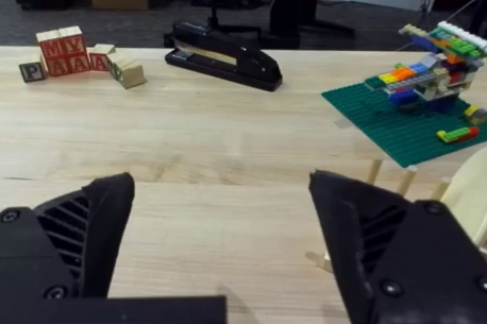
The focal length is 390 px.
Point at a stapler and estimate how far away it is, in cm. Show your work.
Pixel: (211, 52)
Endpoints: (219, 76), (230, 35)
Size in pixels = sqrt((230 - 219)^2 + (76 - 35)^2) = 42 px
Actual size: about 5.9 cm
Depth = focal length * actual size / size in pixels = 390 * 5.9 / 42 = 54.8 cm
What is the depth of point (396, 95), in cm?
48.3
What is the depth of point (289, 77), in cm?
56.7
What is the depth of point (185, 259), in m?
0.334
